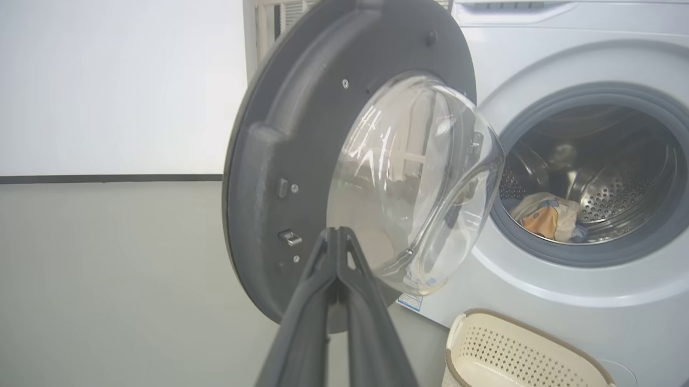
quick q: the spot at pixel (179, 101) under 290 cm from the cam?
Yes.
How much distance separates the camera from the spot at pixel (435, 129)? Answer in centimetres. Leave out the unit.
26.3
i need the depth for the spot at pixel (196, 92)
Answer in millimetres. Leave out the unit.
1322
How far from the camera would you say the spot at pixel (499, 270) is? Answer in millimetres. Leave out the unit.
551
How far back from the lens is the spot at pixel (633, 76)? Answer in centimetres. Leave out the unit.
35.0
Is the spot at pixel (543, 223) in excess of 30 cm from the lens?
Yes.
